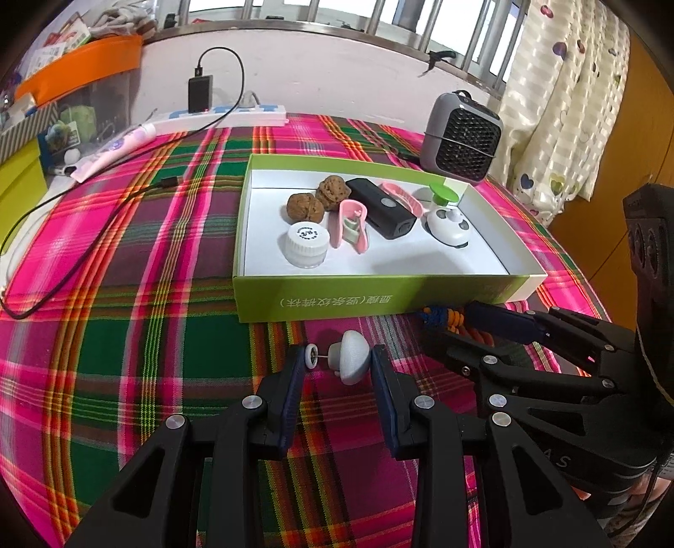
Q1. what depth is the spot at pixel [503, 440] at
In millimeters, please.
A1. 54mm

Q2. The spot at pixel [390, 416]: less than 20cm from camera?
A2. yes

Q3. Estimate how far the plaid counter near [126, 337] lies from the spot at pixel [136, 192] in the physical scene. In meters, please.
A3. 0.159m

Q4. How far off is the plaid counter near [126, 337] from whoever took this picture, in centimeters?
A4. 10.8cm

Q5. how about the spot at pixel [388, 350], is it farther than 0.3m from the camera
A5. no

